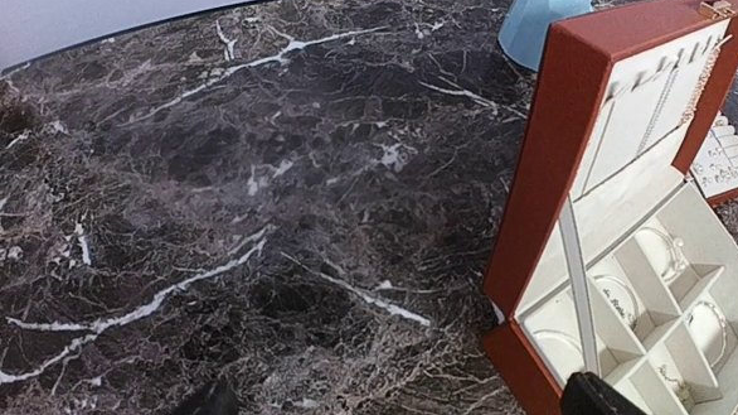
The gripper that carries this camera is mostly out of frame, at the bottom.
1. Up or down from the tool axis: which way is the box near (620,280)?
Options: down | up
down
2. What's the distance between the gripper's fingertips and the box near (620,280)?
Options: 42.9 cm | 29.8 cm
29.8 cm
